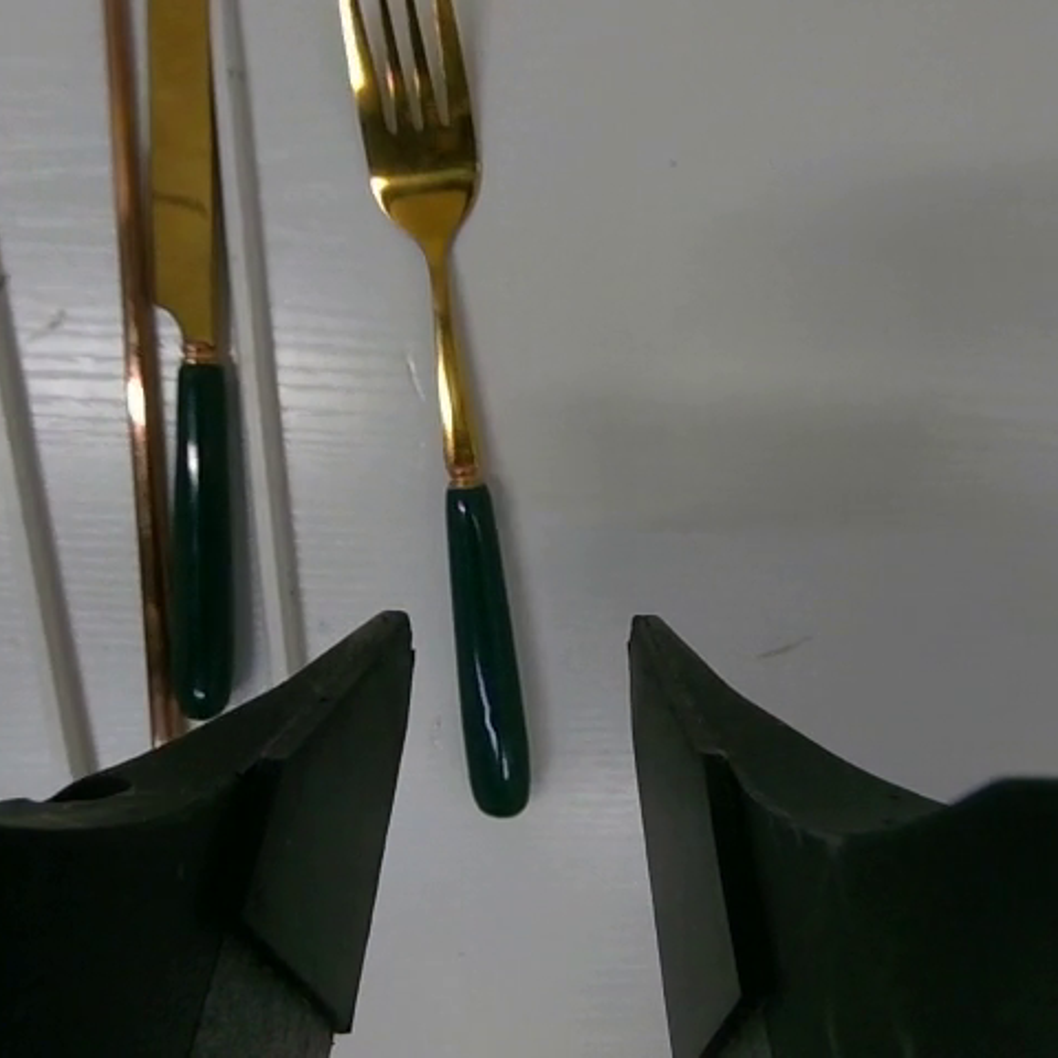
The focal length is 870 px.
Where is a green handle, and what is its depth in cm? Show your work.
Location: (490, 684)
Edges: (464, 488), (505, 816)
Size in pixels = sqrt((505 - 464)^2 + (816 - 488)^2) = 331 px
True size: about 8.0 cm
Depth = focal length * true size / size in pixels = 870 * 8.0 / 331 = 21.0 cm
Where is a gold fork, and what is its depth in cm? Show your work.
Location: (422, 144)
Edges: (408, 77), (528, 783)
Size in pixels = sqrt((528 - 408)^2 + (783 - 77)^2) = 716 px
True size: about 16.0 cm
Depth = focal length * true size / size in pixels = 870 * 16.0 / 716 = 19.4 cm
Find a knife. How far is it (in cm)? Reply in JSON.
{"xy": [181, 60], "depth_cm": 17.7}
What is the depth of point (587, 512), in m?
0.20
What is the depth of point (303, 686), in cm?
10.6
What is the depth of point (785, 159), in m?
0.19
